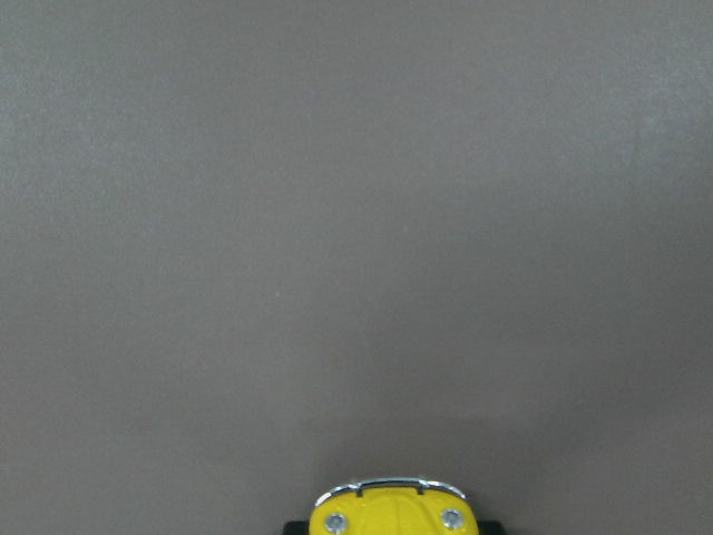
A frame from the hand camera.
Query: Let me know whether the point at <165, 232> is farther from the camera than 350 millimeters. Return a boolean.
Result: false
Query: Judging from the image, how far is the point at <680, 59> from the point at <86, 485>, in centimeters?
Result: 25.1 centimeters
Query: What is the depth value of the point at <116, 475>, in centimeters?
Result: 16.5 centimeters
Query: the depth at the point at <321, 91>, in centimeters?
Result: 18.2 centimeters
